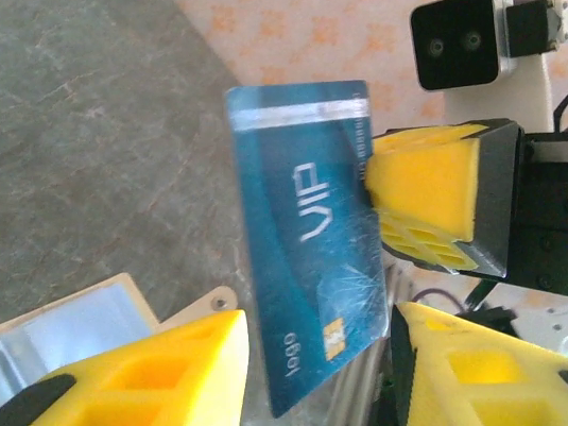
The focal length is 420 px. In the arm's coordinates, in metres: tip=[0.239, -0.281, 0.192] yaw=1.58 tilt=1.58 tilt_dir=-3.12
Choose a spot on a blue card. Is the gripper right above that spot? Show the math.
Blue card: at (302, 235)
Spot straight below the gripper: below the picture
Offset right in the picture ≈ -0.010 m
Offset up in the picture ≈ 0.025 m
Picture right, in the arm's axes = (cos(yaw), sin(yaw)) = (cos(1.58), sin(1.58)) = (-0.009, 1.000)
Picture up, in the arm's axes = (-sin(yaw), cos(yaw)) = (-1.000, -0.009)
Move = offset right × picture right + offset up × picture up = -0.010 × (-0.009, 1.000) + 0.025 × (-1.000, -0.009) = (-0.025, -0.010) m
Target = tip + move = (0.239, -0.281) + (-0.025, -0.010) = (0.214, -0.291) m
Length of the move = √((-0.025)² + (-0.010)²) = 0.027 m
Lined up (within 0.02 m)? 0.027 ≥ 0.02, so no
